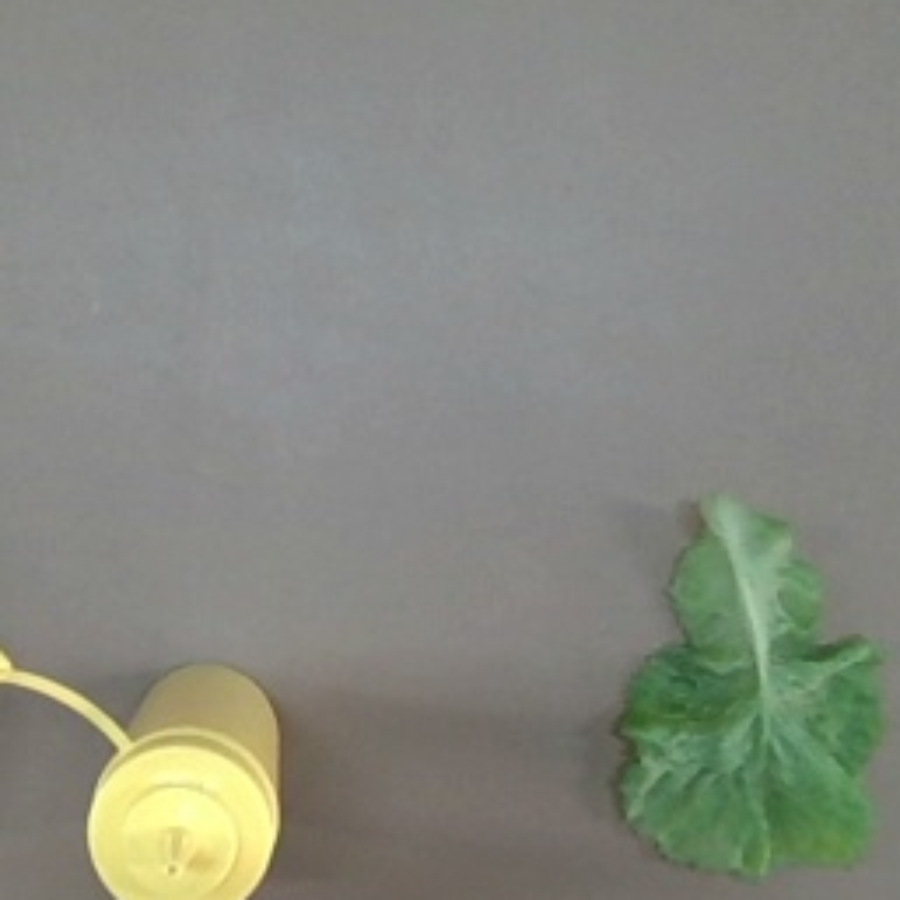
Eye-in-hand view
the green lettuce leaf @ (754,712) tip-to-tip length (cm) = 15.8
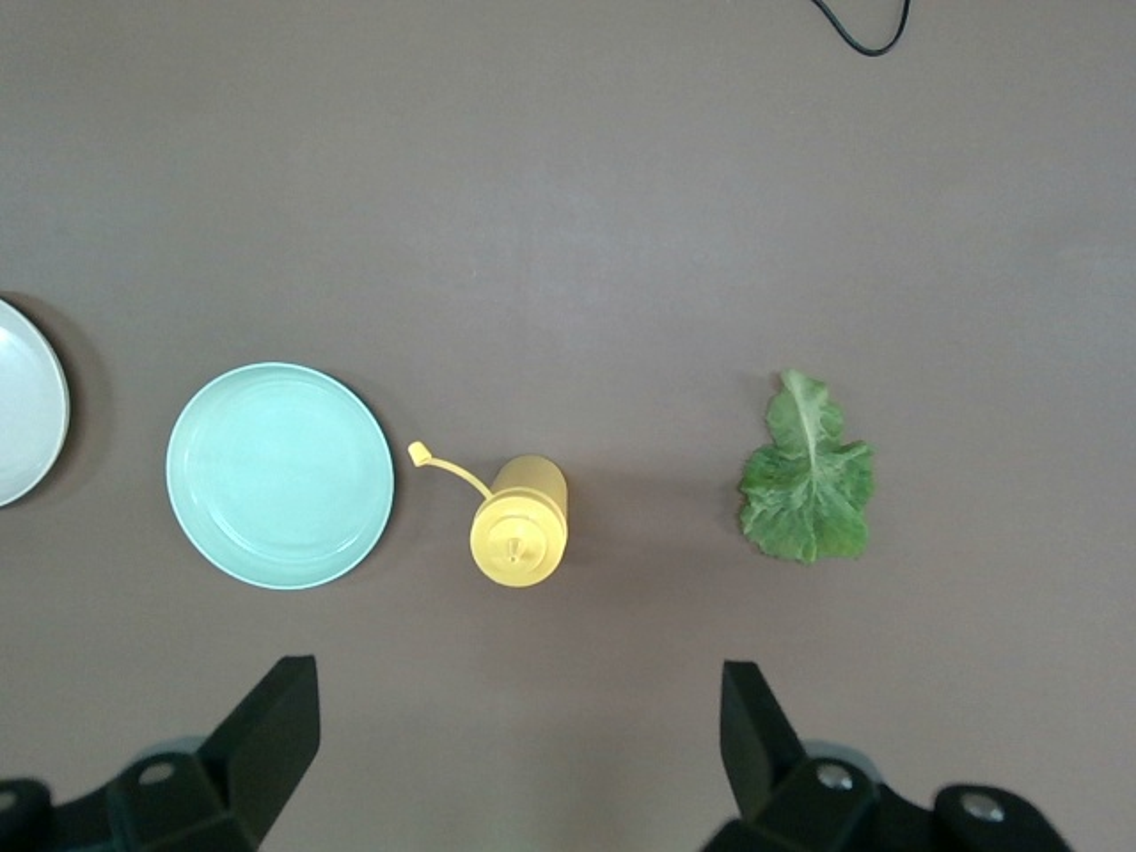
the crinkled green lettuce leaf @ (808,476) tip-to-tip length (cm) = 15.6
